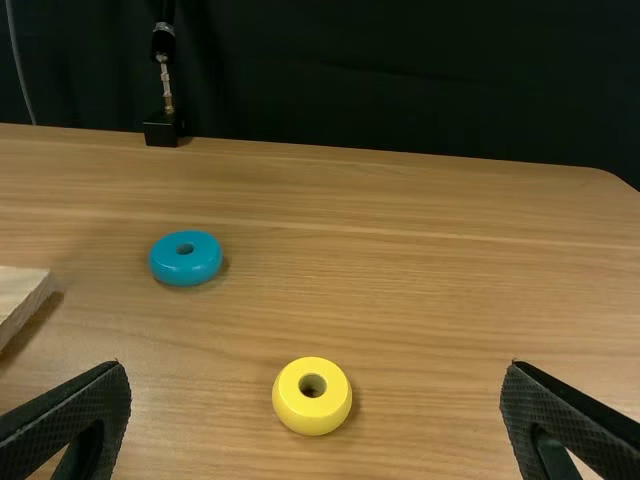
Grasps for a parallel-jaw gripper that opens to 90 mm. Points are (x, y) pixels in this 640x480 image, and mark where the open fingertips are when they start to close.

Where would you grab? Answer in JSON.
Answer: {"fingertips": [[256, 395], [366, 410]]}

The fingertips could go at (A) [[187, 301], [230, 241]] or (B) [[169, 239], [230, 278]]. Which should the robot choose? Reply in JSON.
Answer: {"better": "B", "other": "slips"}

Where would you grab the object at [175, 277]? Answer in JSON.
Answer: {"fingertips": [[137, 271], [233, 256]]}

